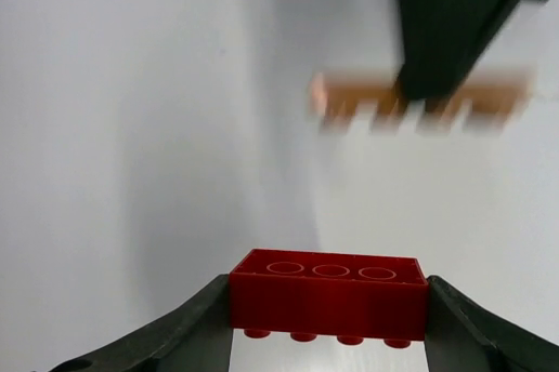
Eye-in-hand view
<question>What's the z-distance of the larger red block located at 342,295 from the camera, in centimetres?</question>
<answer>13.4 cm</answer>
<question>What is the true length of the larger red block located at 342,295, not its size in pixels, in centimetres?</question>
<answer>6.1 cm</answer>
